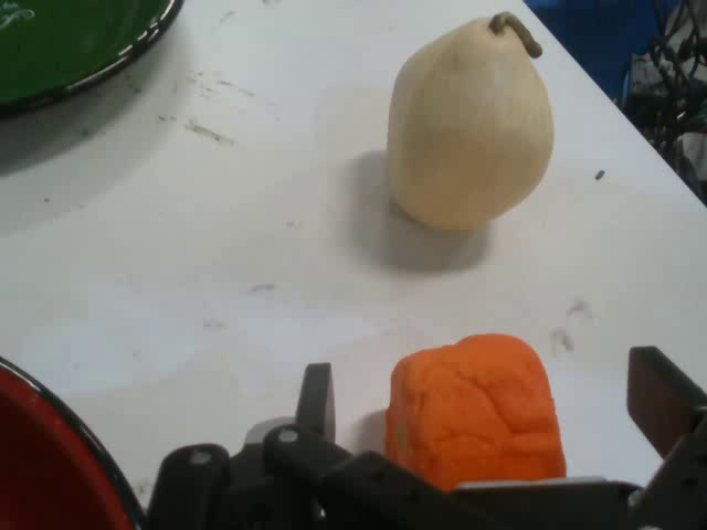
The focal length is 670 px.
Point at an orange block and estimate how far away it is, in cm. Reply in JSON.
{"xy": [474, 412], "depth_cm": 20.0}
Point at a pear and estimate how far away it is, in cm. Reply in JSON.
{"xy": [470, 124], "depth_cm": 24.4}
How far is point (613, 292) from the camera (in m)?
0.306
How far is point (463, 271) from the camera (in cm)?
29.3
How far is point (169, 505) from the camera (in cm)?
10.7
